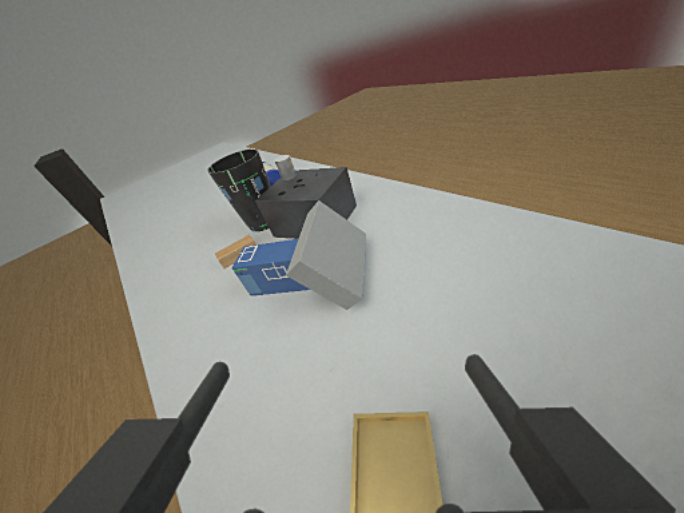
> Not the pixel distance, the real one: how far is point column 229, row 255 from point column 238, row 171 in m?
0.144 metres
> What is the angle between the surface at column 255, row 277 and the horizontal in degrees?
90 deg
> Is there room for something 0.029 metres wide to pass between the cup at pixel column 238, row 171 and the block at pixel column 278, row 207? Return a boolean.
false
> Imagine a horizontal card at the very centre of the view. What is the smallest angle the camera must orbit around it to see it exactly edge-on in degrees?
38 deg
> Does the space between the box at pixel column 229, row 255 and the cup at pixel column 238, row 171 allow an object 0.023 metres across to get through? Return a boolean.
true
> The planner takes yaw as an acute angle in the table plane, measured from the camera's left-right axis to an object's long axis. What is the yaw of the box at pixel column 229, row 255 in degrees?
34 deg
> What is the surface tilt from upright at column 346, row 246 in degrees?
38 deg
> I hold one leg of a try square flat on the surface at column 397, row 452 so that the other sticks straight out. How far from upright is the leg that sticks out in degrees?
0 deg
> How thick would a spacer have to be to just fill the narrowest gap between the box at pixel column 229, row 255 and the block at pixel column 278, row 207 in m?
0.035 metres
